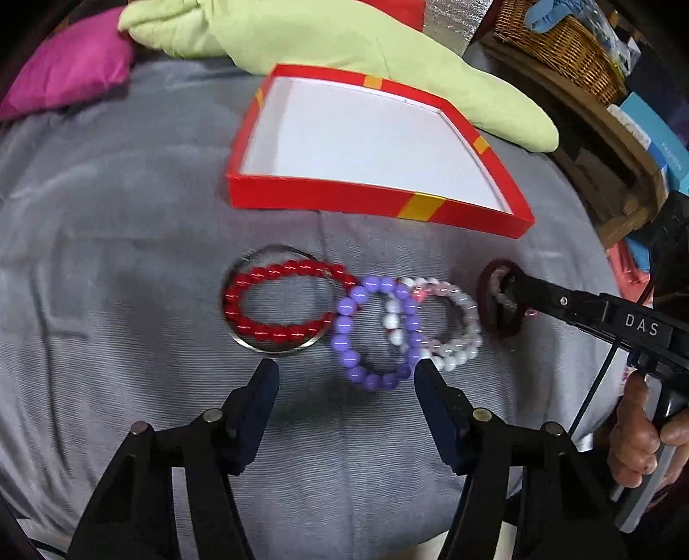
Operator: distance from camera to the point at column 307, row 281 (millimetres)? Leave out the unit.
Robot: 149
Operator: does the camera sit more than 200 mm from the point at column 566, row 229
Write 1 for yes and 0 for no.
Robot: 1
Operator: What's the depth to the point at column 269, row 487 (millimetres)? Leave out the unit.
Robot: 99
